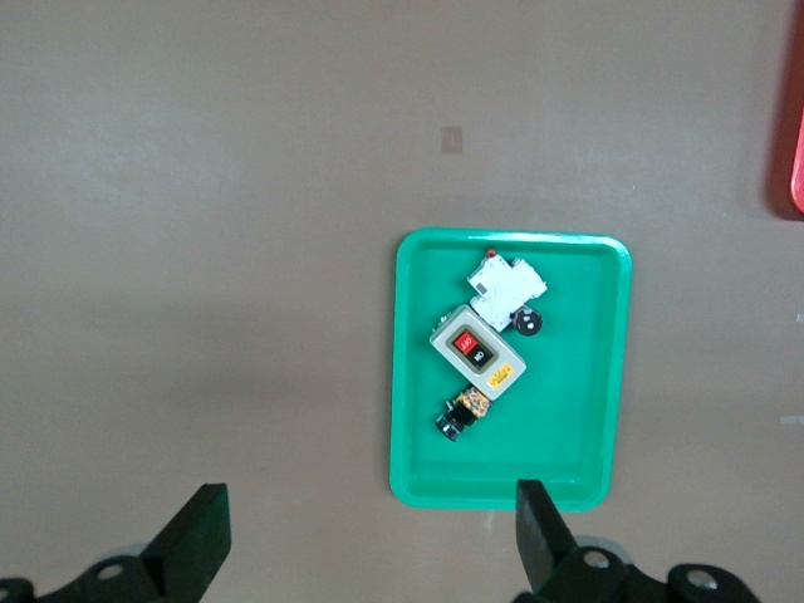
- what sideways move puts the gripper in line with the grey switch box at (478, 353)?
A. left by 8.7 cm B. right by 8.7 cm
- B. right by 8.7 cm
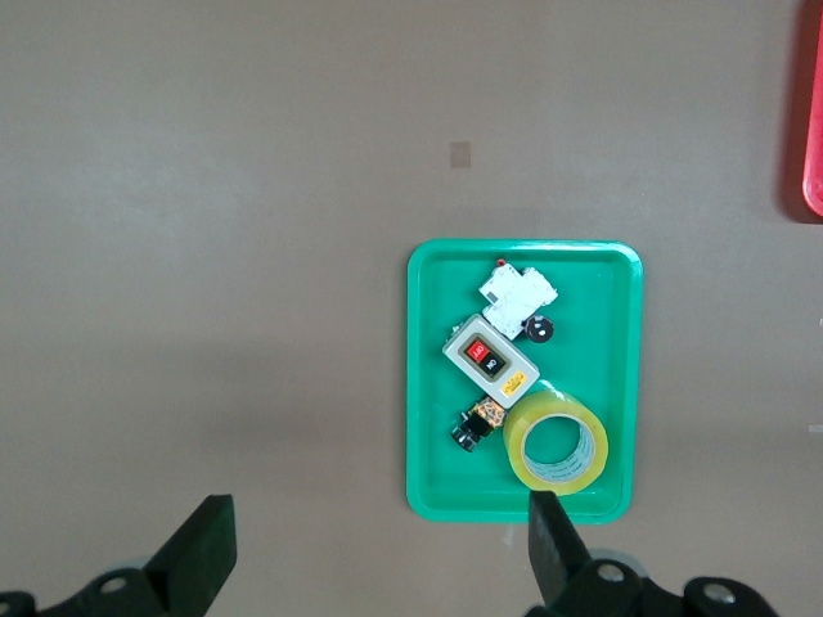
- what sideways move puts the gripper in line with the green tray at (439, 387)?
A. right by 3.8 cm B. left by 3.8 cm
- A. right by 3.8 cm
